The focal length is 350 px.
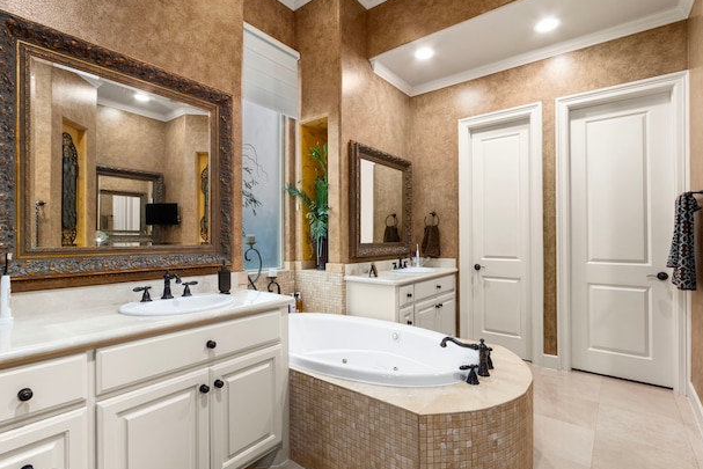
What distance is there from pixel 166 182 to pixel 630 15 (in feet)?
11.6

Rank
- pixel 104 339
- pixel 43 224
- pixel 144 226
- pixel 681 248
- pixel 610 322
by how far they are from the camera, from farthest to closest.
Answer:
pixel 610 322 > pixel 681 248 > pixel 144 226 > pixel 43 224 > pixel 104 339

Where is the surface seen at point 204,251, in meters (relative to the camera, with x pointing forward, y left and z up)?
(2.13, 0.89, -0.10)

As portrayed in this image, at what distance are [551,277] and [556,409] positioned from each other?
3.70ft

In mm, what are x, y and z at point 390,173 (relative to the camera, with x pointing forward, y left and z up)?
(3646, -407, 633)

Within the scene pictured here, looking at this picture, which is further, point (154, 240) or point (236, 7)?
point (236, 7)

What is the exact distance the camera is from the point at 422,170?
392 cm

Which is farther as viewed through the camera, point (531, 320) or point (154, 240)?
point (531, 320)

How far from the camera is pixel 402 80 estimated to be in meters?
3.79

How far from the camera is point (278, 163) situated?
327 cm

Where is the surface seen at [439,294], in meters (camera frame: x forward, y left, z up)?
(3.35, -0.83, -0.57)

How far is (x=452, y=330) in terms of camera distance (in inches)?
139

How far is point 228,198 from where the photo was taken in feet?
7.37

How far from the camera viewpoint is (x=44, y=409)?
1.10 meters

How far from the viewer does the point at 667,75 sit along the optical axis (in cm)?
267

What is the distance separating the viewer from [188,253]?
2056 millimetres

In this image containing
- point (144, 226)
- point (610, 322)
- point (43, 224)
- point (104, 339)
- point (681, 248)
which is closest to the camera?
point (104, 339)

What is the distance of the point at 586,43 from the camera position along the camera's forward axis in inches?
117

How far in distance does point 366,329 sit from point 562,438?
1349 mm

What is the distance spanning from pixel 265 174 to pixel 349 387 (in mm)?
2081

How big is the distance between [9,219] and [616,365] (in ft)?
13.4

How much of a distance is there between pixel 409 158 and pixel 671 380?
2.96 m

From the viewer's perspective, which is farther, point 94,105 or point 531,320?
point 531,320
